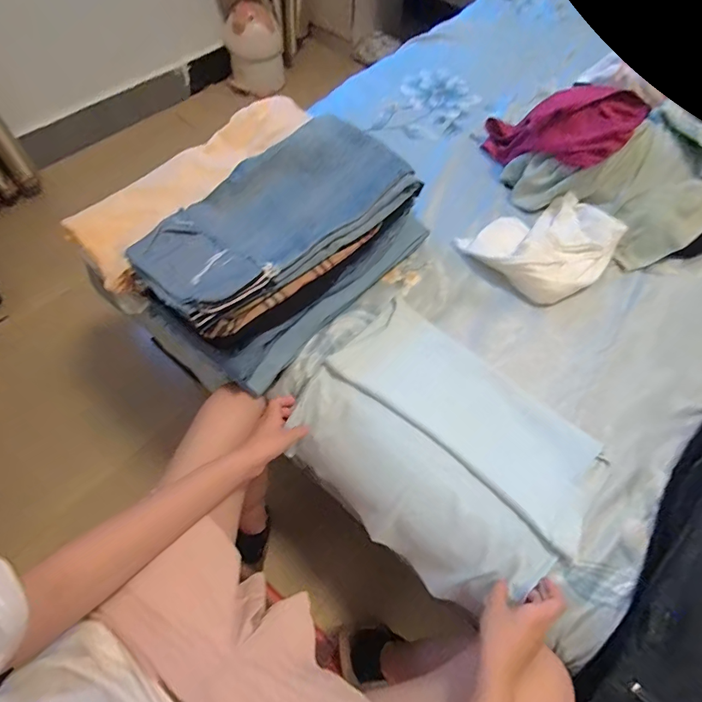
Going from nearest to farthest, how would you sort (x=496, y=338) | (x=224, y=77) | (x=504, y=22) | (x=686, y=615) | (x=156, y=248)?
(x=686, y=615) < (x=156, y=248) < (x=496, y=338) < (x=504, y=22) < (x=224, y=77)

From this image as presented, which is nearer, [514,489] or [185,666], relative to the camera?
[185,666]

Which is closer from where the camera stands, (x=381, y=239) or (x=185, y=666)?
(x=185, y=666)

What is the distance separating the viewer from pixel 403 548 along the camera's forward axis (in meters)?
0.573

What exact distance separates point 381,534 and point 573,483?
0.275 meters

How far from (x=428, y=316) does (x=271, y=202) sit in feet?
1.038

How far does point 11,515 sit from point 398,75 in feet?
4.818

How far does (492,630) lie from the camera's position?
0.439 m

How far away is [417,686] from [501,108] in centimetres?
120.8

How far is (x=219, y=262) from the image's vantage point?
0.564 m

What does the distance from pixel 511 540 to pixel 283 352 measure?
39.8cm

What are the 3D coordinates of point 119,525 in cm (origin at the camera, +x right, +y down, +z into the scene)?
(-23.2, 17.5, 40.2)

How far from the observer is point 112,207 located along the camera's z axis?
684mm

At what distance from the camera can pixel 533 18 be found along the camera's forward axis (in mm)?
1236

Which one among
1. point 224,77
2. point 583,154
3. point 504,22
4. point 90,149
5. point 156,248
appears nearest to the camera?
point 156,248

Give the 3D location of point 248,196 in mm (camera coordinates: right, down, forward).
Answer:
(-160, -240, 625)

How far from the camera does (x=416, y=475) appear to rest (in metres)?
0.555

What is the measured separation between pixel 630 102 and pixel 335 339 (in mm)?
699

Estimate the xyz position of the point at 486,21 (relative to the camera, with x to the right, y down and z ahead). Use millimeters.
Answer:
(415, -1009, 1227)

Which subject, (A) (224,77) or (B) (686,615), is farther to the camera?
(A) (224,77)

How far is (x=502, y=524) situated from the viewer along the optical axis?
52.0cm

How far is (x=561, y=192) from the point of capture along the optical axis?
0.808 metres

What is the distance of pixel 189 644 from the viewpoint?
0.466 metres
